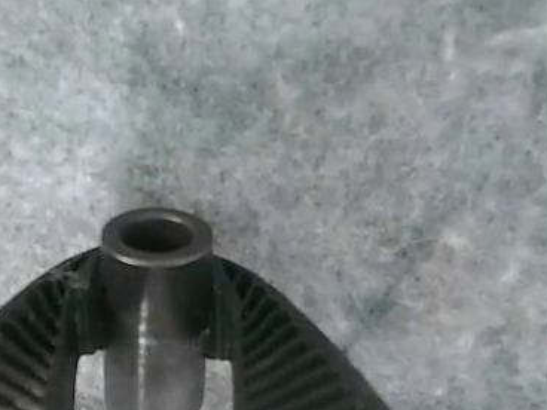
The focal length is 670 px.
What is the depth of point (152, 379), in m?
0.114
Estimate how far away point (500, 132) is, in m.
0.129
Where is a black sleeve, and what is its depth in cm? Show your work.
Pixel: (152, 351)
Opposite edges: (112, 319), (211, 319)
Apparent span = 211 - 112 = 99 px
True span: about 1.7 cm
Distance from the camera = focal length * true span / apparent span = 670 * 1.7 / 99 = 11.5 cm
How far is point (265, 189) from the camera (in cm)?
13.0
